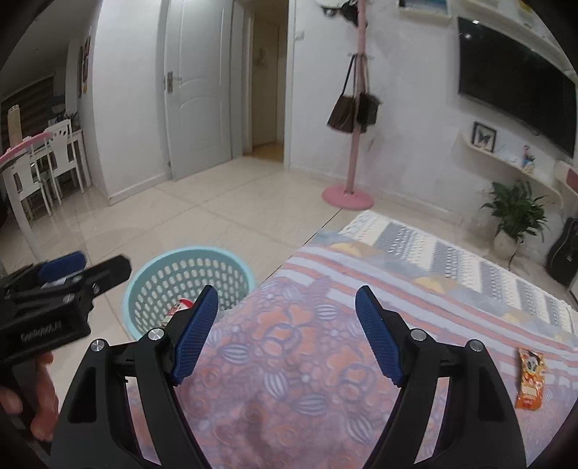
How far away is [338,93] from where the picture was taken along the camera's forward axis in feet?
4.607

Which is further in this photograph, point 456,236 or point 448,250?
point 456,236

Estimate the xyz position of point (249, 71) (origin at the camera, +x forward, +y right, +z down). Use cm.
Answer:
(206.9, -45.7, -191.2)

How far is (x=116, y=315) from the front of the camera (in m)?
0.639

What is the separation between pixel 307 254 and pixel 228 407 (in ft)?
0.884

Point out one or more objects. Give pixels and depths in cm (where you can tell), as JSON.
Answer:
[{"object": "orange snack wrapper", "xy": [530, 382]}, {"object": "patterned blanket", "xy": [307, 360], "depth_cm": 21.6}]

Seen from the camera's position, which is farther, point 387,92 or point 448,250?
point 387,92

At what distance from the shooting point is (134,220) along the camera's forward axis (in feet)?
4.100

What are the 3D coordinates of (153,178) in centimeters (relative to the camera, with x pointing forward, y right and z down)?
(172.3, -123.6, -51.1)

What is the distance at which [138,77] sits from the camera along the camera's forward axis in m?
1.152

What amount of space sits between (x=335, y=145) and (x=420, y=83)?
84.5cm

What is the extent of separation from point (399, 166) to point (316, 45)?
115.5 centimetres

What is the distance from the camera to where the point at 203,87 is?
1.669 m

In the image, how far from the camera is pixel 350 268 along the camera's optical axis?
1.126 feet

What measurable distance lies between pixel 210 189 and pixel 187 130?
71.3cm

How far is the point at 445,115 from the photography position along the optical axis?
41.26 inches

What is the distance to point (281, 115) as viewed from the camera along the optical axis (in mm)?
3074

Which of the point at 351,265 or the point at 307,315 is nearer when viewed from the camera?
the point at 307,315
